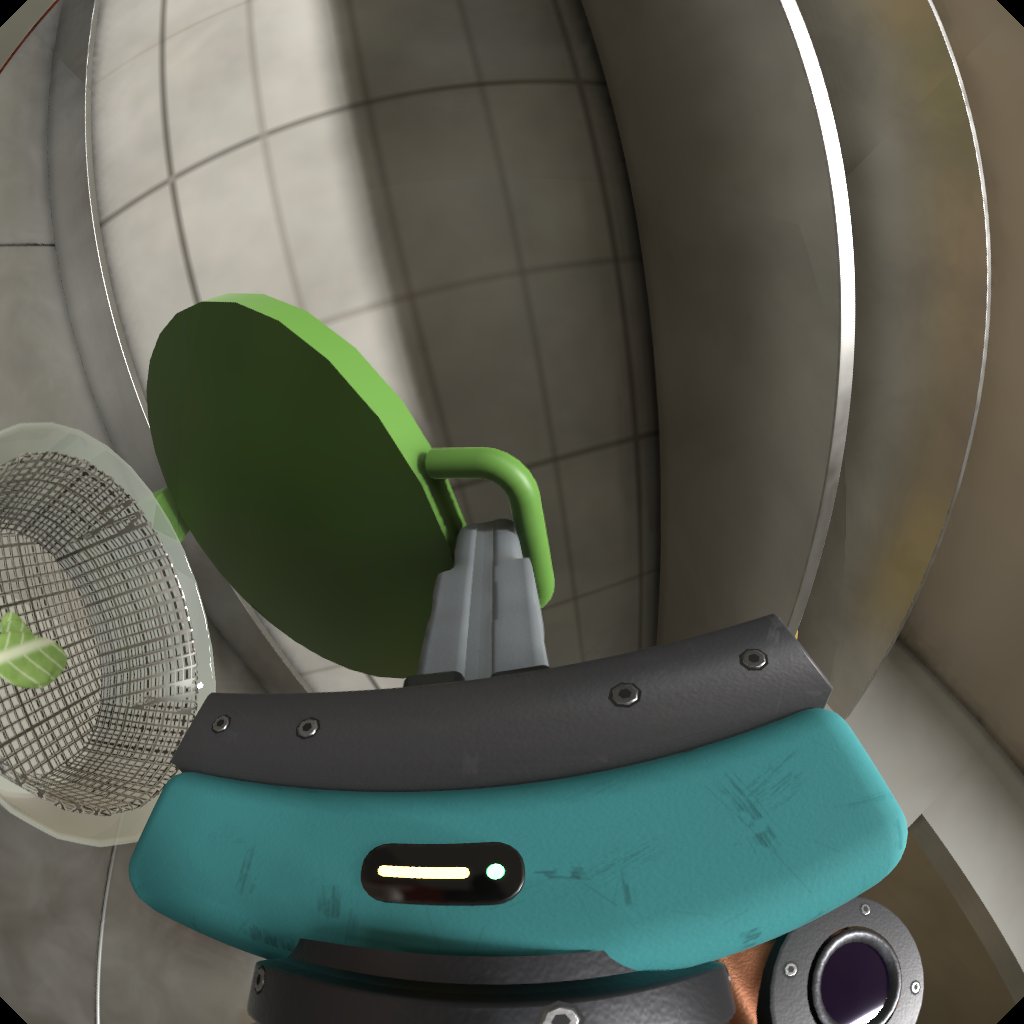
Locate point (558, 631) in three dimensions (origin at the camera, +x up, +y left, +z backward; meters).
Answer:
(-0.167, -0.065, -0.576)

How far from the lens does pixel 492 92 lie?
0.255 metres

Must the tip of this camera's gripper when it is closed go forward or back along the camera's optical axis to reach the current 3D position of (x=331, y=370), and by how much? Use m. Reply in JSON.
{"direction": "back", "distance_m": 0.029}

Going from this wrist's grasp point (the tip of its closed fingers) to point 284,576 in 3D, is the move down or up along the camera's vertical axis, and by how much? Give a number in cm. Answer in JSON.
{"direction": "down", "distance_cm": 2.4}

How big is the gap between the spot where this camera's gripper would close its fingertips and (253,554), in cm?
15.9

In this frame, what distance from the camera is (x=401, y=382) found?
0.375 m

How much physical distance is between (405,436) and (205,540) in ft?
0.692

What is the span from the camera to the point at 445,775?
0.158ft

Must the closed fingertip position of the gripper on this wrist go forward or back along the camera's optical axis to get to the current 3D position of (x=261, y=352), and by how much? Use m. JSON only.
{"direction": "back", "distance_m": 0.023}

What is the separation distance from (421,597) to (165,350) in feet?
0.582

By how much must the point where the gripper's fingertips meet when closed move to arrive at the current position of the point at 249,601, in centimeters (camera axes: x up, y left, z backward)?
(-5.3, 18.4, -11.2)

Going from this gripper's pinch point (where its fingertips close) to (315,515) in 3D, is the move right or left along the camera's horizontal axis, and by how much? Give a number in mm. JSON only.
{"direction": "left", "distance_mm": 77}

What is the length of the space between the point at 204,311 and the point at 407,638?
0.176m

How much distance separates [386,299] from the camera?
0.335 m

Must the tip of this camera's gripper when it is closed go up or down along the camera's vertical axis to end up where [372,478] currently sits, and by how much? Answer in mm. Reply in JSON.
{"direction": "up", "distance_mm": 24}

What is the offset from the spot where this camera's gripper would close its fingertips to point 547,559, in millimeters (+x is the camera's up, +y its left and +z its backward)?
(-4, -19, 9)

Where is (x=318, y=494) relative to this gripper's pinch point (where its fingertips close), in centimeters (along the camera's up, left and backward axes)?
(1.9, 7.1, -0.8)

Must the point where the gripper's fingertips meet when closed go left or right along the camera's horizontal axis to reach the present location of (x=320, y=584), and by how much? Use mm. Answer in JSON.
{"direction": "left", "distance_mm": 91}

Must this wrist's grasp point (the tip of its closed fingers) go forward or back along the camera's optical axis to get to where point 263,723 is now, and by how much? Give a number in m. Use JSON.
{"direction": "back", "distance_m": 0.093}

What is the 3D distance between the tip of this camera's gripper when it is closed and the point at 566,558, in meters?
0.376
